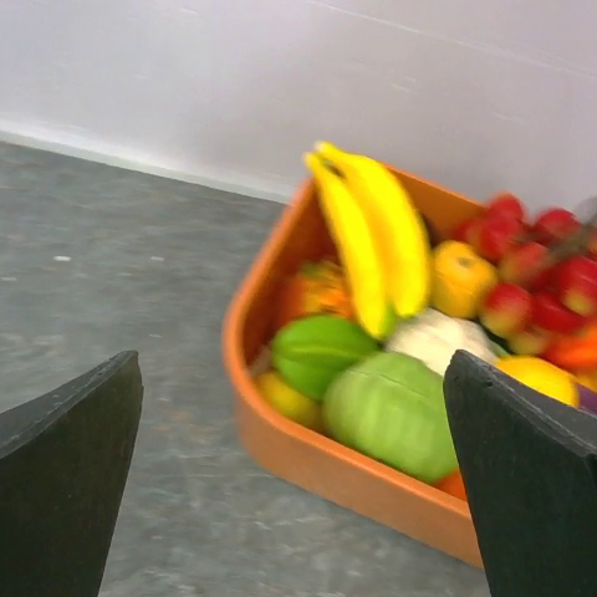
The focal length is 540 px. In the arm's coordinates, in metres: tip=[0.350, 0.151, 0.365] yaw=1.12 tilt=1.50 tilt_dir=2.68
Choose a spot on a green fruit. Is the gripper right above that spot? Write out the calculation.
Green fruit: pixel (383, 403)
Going straight down, the gripper lands at: (219, 568)
Error right in the image: about 0.086 m
Error up in the image: about 0.070 m
Image right, in the arm's axes = (cos(yaw), sin(yaw)) = (cos(1.12), sin(1.12)) = (0.436, 0.900)
Image up, in the arm's axes = (-sin(yaw), cos(yaw)) = (-0.900, 0.436)
Move = error right * image right + error up * image up = 0.086 * (0.436, 0.900) + 0.070 * (-0.900, 0.436) = (-0.026, 0.108) m
Target = tip + move = (0.350, 0.151) + (-0.026, 0.108) = (0.324, 0.259) m
Distance to move = sqrt((-0.026)^2 + 0.108^2) = 0.111 m
Lined up (within 0.02 m)? 0.111 >= 0.02, so no
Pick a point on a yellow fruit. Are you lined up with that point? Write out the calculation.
Yellow fruit: pixel (530, 370)
Going straight down, the gripper lands at: (219, 568)
Error right in the image: about 0.202 m
Error up in the image: about 0.107 m
Image right, in the arm's axes = (cos(yaw), sin(yaw)) = (cos(1.12), sin(1.12)) = (0.436, 0.900)
Image up, in the arm's axes = (-sin(yaw), cos(yaw)) = (-0.900, 0.436)
Move = error right * image right + error up * image up = 0.202 * (0.436, 0.900) + 0.107 * (-0.900, 0.436) = (-0.008, 0.228) m
Target = tip + move = (0.350, 0.151) + (-0.008, 0.228) = (0.342, 0.379) m
Distance to move = sqrt((-0.008)^2 + 0.228^2) = 0.228 m
Lined up (within 0.02 m)? 0.228 >= 0.02, so no
